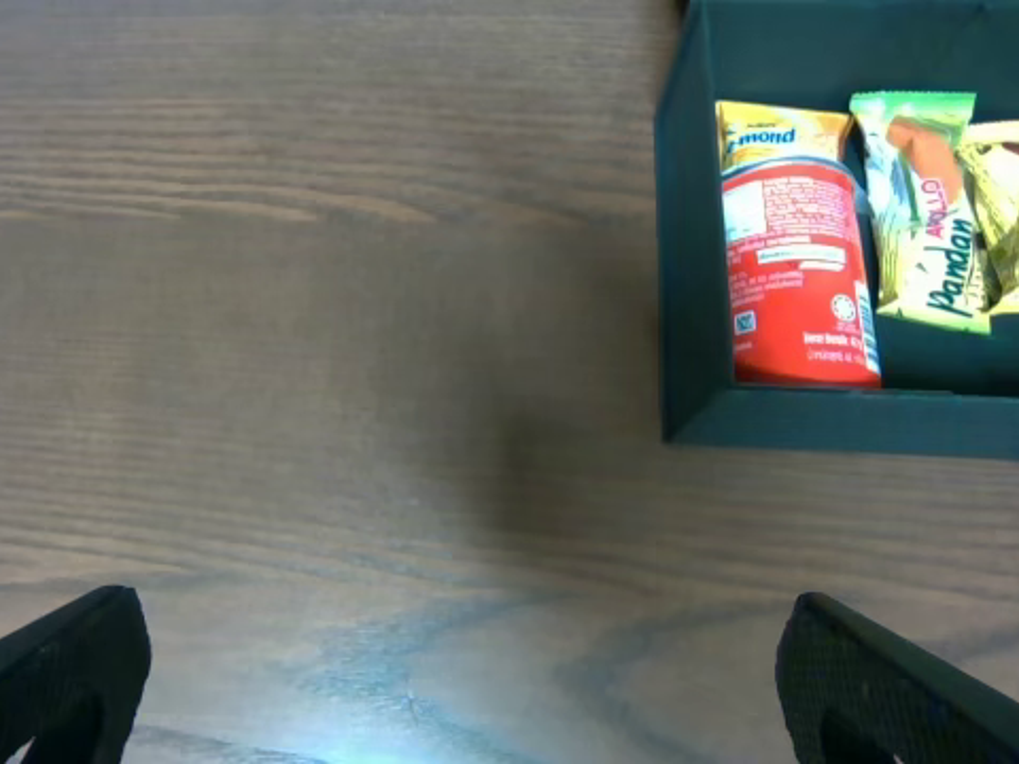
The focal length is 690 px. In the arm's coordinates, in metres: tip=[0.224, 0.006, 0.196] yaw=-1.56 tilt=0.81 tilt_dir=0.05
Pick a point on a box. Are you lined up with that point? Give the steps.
Box: at (822, 60)
Spot straight below the gripper: (474, 633)
Offset right in the image ≈ 0.166 m
Offset up in the image ≈ 0.253 m
Image right, in the arm's axes = (cos(yaw), sin(yaw)) = (cos(-1.56), sin(-1.56)) = (0.011, -1.000)
Image up, in the arm's axes = (-sin(yaw), cos(yaw)) = (1.000, 0.011)
Move = offset right · image right + offset up · image up = 0.166 · (0.011, -1.000) + 0.253 · (1.000, 0.011) = (0.255, -0.163) m
Goal = tip + move = (0.224, 0.006) + (0.255, -0.163) = (0.479, -0.157) m
Distance to move = √(0.255² + (-0.163)²) = 0.303 m
Lined up (within 0.02 m)? 0.303 ≥ 0.02, so no
